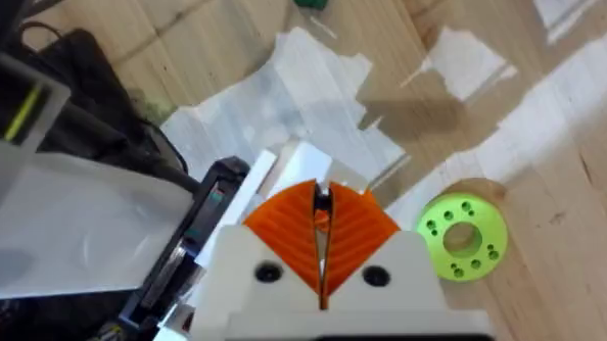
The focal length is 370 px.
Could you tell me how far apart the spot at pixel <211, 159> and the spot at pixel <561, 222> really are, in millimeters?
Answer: 368
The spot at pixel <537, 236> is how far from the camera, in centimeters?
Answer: 38
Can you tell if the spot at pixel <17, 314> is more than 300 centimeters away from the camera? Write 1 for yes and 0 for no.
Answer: 0
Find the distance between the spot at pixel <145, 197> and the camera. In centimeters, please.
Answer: 19
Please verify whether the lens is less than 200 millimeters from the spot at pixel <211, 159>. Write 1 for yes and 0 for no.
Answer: 0
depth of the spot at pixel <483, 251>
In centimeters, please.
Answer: 36
